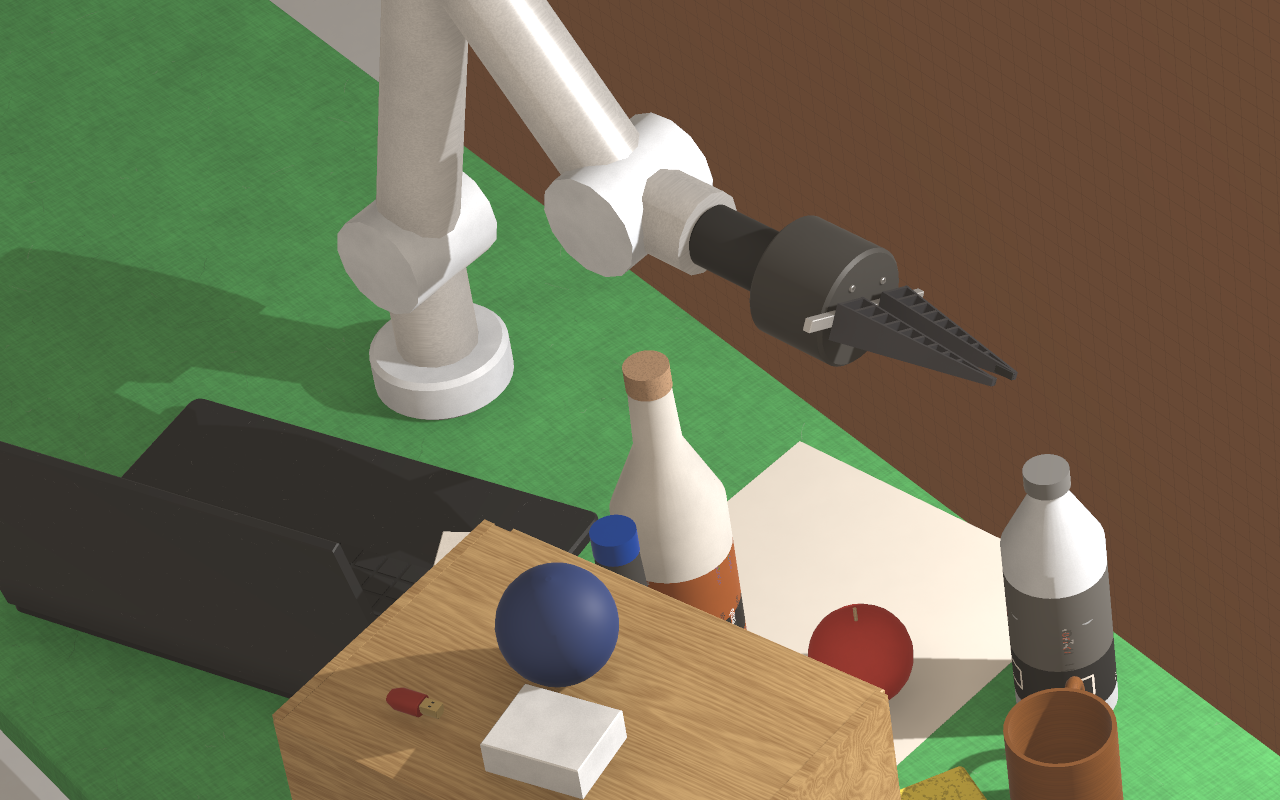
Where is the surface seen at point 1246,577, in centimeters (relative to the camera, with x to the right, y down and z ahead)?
(47.8, 14.0, 373.9)

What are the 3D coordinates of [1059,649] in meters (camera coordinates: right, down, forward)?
(0.271, 0.161, 3.066)

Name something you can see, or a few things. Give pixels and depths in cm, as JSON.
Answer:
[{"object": "bottle", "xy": [1057, 588], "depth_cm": 303.2}, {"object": "plug", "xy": [414, 703], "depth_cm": 276.9}]

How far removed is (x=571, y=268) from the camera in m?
3.557

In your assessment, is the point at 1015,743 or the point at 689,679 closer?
the point at 689,679

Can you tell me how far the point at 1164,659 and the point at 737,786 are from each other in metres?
1.276

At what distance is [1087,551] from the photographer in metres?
3.028

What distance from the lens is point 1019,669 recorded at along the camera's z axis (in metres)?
3.100

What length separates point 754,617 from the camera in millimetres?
3236

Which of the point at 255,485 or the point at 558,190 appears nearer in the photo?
the point at 558,190

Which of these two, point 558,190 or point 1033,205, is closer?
point 558,190

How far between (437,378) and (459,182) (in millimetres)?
162

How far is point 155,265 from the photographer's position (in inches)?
142.71

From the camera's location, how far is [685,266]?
3.158 meters

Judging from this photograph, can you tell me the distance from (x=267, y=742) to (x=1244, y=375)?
0.849 metres

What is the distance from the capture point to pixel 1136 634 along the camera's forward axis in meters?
3.937

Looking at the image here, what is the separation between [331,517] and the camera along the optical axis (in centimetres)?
335.4

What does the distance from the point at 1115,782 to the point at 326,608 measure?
52.2 centimetres
